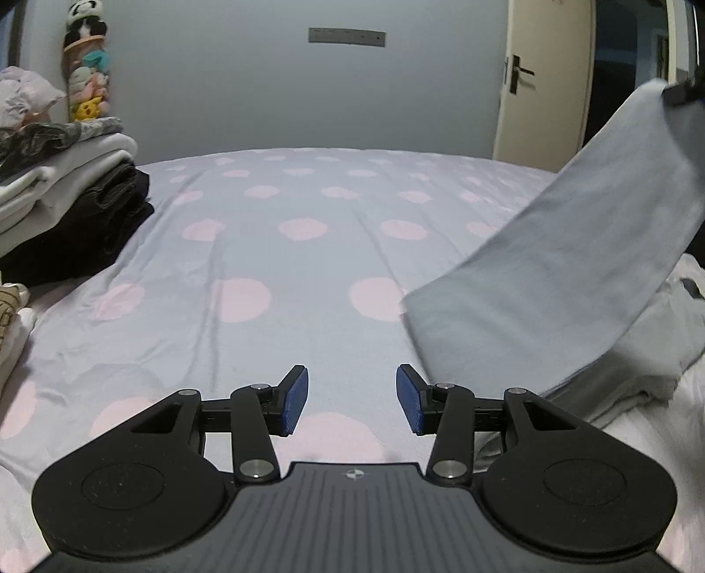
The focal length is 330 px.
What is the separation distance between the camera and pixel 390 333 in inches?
11.49

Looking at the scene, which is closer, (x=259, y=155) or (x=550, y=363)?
(x=550, y=363)

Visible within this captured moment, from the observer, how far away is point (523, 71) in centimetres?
144.1

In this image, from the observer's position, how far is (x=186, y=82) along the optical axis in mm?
1324

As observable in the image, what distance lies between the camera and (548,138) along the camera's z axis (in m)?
1.72

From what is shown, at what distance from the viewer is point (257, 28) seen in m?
1.25

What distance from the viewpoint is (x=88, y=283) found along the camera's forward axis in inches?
12.00

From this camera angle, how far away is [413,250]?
42.6 centimetres

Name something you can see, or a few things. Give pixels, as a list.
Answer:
- rumpled pale grey-white cloth [661, 353]

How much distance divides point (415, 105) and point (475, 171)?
0.99m

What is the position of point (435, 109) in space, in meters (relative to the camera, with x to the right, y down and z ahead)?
(0.462, -1.063, 1.624)

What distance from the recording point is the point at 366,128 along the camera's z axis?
64.86 inches

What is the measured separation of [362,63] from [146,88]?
1.21 metres

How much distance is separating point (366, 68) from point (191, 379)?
180.1cm

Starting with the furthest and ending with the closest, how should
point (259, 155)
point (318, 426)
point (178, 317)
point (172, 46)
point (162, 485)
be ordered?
point (172, 46) > point (259, 155) > point (178, 317) > point (318, 426) > point (162, 485)

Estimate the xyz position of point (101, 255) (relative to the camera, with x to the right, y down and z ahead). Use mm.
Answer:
(-319, -52, 325)

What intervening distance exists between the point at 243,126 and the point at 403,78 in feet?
3.00

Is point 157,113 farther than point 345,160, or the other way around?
point 157,113
